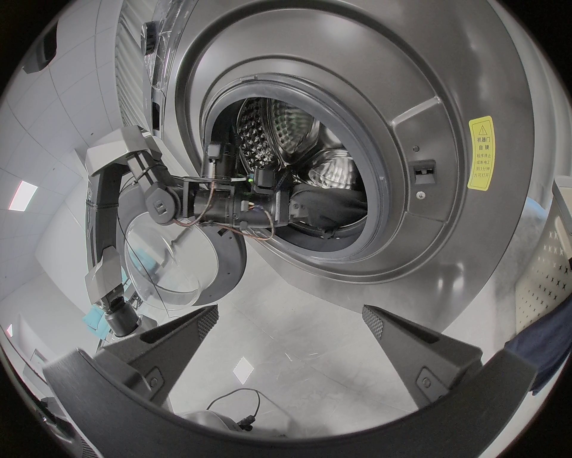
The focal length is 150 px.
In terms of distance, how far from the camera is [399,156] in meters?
0.101

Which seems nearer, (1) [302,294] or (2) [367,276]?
(2) [367,276]

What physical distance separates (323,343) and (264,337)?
0.823 feet

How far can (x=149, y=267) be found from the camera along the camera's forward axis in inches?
14.40

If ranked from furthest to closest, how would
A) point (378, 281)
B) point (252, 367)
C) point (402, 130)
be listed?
point (252, 367), point (378, 281), point (402, 130)

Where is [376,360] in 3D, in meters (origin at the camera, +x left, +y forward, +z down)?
(-0.249, 0.310, 0.365)

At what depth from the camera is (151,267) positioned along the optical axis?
1.210 ft

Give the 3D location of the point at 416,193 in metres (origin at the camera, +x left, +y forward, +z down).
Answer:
(-0.115, 0.111, -0.031)

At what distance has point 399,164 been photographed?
10.5 centimetres

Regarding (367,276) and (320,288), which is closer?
(367,276)

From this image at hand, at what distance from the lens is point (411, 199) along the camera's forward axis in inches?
4.63

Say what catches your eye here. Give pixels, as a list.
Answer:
- basket wall (541, 275)

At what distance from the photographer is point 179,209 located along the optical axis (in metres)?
0.197

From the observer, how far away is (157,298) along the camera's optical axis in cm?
37.5

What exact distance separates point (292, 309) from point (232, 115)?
0.647m

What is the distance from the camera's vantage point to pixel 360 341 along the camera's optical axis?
1.228 ft

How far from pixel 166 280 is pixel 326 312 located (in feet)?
1.812

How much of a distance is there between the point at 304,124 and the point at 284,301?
26.24 inches
